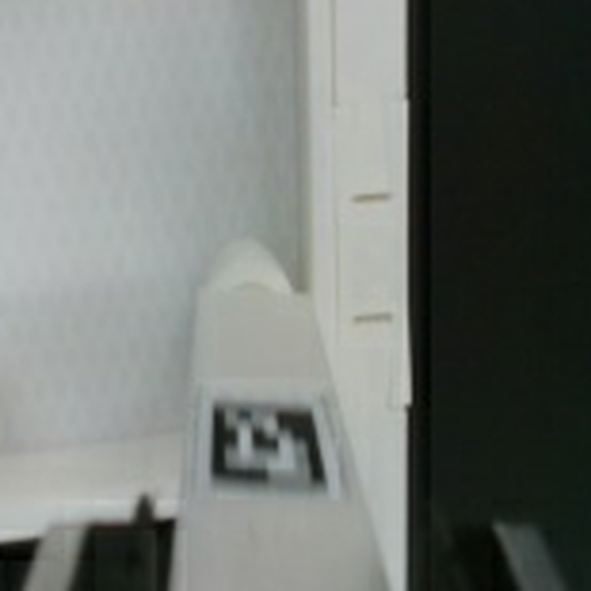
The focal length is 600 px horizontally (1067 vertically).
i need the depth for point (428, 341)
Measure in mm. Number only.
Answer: 211
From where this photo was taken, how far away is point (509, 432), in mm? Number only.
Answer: 219
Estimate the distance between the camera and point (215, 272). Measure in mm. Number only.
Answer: 192
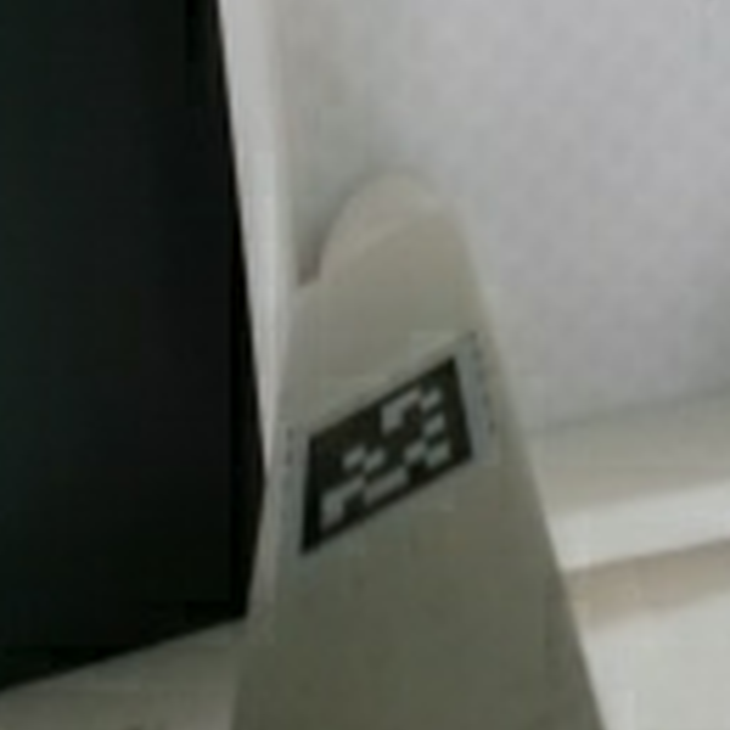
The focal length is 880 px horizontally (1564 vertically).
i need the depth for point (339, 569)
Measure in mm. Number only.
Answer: 94
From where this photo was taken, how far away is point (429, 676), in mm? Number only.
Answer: 75
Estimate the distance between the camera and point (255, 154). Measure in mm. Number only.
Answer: 159
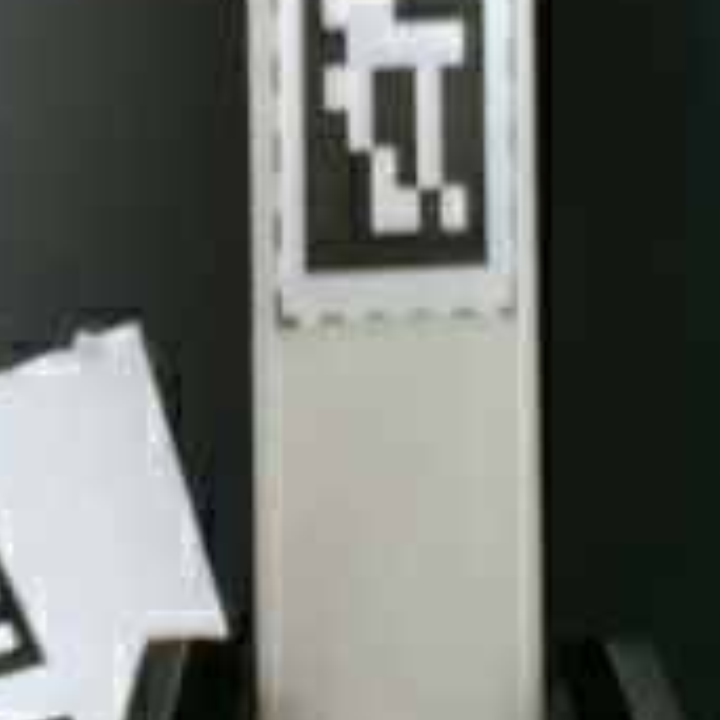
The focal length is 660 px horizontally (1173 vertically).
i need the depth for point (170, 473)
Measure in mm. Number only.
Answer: 164
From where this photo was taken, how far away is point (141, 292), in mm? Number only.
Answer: 145
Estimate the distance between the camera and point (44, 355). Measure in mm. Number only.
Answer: 151
